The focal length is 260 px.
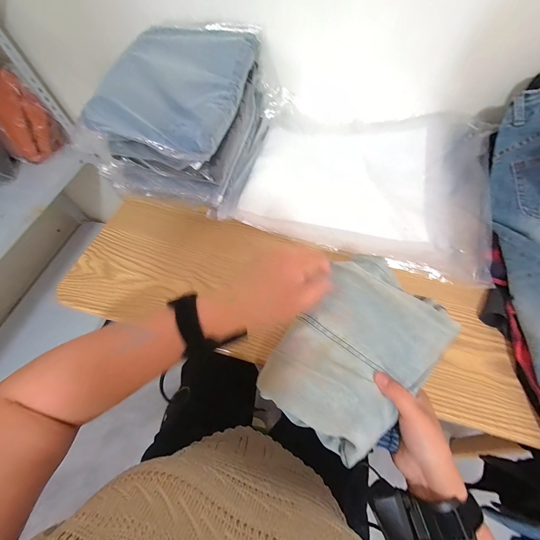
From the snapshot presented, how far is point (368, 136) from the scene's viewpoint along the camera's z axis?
61.6 cm

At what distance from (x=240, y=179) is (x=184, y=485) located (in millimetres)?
505

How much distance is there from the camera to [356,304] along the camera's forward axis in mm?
315

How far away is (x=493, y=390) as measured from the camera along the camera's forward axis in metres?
0.362

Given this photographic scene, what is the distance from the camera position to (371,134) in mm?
617

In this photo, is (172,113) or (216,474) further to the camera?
(172,113)

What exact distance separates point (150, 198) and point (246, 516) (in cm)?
52.9

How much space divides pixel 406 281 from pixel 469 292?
9.8 centimetres

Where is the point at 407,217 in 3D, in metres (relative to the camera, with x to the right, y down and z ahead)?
(0.276, -0.105, 0.515)

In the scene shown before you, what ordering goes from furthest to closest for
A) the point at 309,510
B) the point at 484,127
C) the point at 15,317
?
1. the point at 15,317
2. the point at 484,127
3. the point at 309,510

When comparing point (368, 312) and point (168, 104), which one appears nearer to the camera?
point (368, 312)

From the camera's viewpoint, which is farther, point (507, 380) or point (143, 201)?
point (143, 201)

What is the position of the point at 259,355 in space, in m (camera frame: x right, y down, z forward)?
(-0.016, 0.131, 0.394)

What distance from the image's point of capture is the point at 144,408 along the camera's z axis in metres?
1.088

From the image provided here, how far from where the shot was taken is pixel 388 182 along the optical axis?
562 mm

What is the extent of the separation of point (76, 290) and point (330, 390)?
458mm

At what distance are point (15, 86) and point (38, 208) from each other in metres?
0.342

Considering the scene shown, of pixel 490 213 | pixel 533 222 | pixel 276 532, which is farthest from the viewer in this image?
pixel 490 213

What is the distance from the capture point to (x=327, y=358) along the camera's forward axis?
12.16 inches

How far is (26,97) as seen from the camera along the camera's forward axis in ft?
2.515

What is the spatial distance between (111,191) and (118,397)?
1.188 metres

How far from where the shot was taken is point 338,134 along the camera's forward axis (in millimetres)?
630

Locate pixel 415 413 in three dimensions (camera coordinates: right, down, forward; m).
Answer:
(0.162, 0.159, 0.286)
